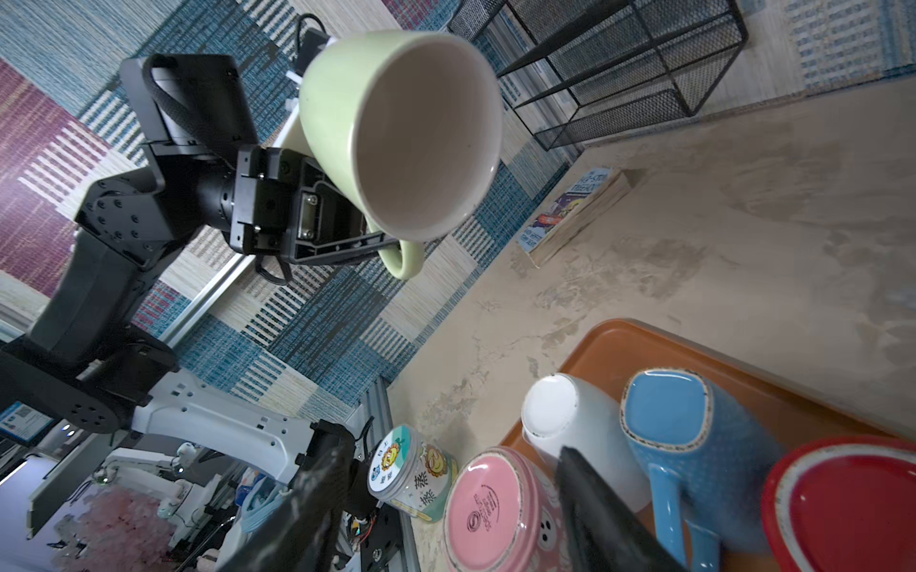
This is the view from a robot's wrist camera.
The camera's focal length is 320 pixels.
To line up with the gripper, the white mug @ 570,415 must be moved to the left in this image.
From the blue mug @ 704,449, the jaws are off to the left as seen in the photo.
